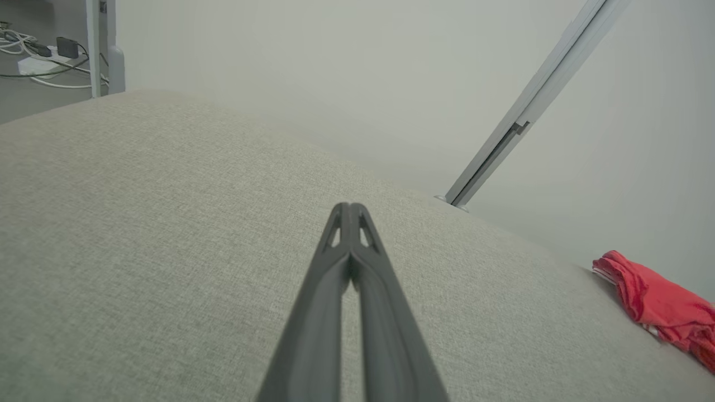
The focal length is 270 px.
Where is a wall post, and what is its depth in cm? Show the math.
Location: (519, 122)
Endpoints: (523, 90), (547, 108)
Size in pixels = √((547 − 523)² + (108 − 90)²) = 30 px
Real size ≈ 7.1 cm
Depth = focal length × real size ÷ size in pixels = 270 × 7.1 ÷ 30 = 63.9 cm
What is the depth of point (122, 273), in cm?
17.6
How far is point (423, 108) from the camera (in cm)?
66.5
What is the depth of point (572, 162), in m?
0.668
